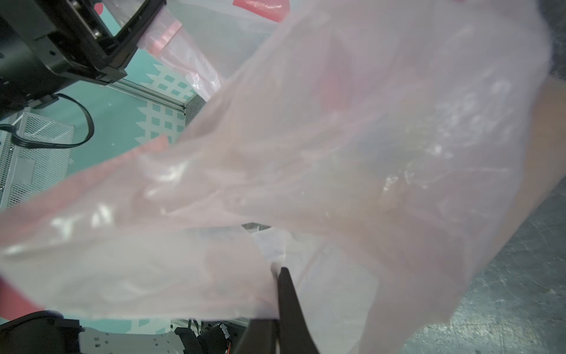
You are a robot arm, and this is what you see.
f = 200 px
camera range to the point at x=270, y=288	0.075 m
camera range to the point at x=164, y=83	0.770 m
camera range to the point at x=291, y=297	0.072 m
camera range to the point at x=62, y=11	0.152 m
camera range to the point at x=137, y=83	0.758 m
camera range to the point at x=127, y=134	0.724 m
